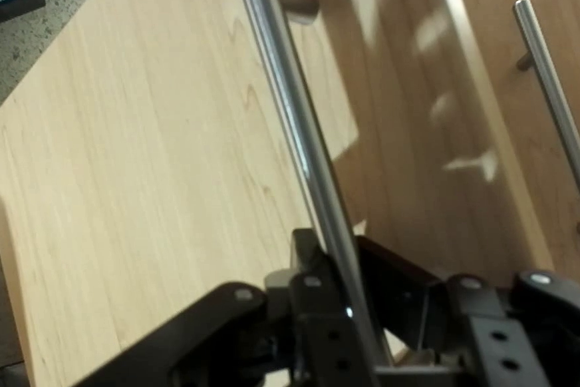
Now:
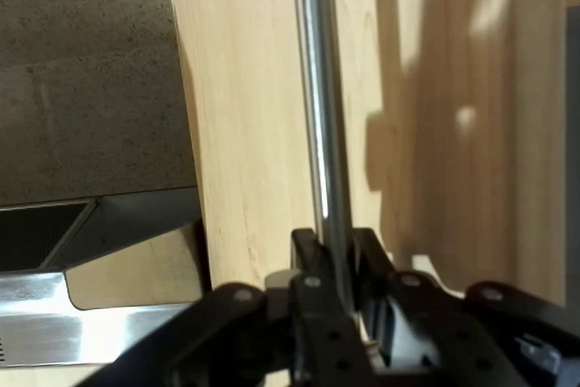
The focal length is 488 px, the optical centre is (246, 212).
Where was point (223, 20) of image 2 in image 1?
[21, 158]
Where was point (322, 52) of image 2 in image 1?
moved
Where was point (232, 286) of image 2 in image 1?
on the gripper
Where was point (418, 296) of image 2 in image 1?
on the gripper
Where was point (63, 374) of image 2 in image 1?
out of view
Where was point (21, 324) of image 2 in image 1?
out of view
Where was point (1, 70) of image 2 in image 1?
out of view
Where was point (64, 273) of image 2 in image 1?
out of view
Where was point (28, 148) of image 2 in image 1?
out of view
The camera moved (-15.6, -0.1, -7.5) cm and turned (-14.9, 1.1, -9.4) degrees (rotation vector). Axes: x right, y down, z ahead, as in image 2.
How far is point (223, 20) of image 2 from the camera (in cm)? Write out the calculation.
Same point in image 1: (21, 158)
Lens distortion: small
Without the rotation = (21, 158) rotated by (14.9, -1.1, 9.4) degrees = (15, -20)
Disparity in x = 15 - 223 = -208 px
Pixels from centre = 15 - 246 = -231 px
Depth = (focal length · move right - pixels from centre · move ahead) / disparity = (488 · (-15.6) - (-231) · (-7.5)) / (-208) = (-7612.8 - 1732.5) / (-208) = -9345.3 / (-208) = 44.9 cm
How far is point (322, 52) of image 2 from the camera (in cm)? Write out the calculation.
Same point in image 1: it moved, so can't triangulate
Estimated depth ≈ 13.9 cm
